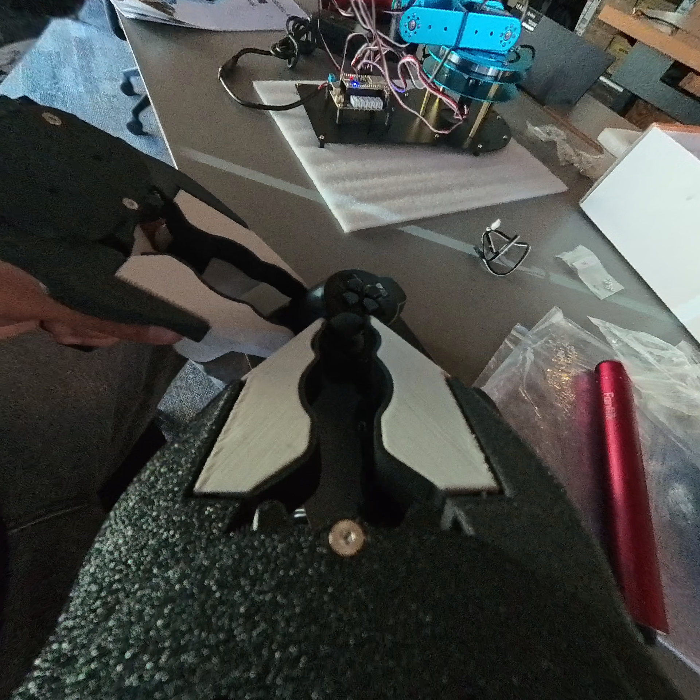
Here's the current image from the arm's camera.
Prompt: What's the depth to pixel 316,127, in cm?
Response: 32.7

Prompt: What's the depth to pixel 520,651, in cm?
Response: 4.0

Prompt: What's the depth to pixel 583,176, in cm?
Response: 39.8

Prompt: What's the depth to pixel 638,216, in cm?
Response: 30.2

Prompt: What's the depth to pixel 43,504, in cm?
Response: 24.6

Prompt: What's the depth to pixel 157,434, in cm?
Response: 42.9

